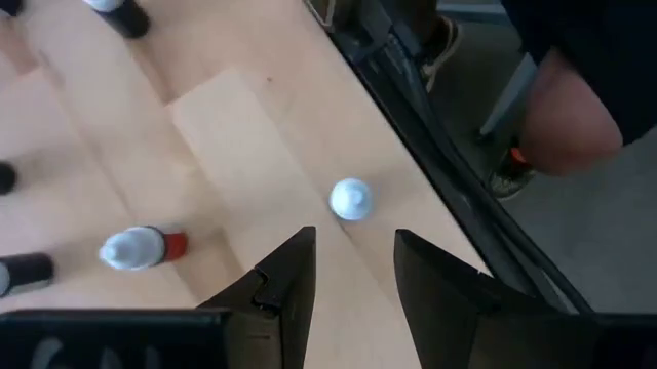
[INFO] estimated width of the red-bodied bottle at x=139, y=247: 17 mm.
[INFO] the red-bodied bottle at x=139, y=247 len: 42 mm.
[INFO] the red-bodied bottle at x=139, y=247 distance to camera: 131 mm.
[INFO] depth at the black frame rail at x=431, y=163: 172 mm.
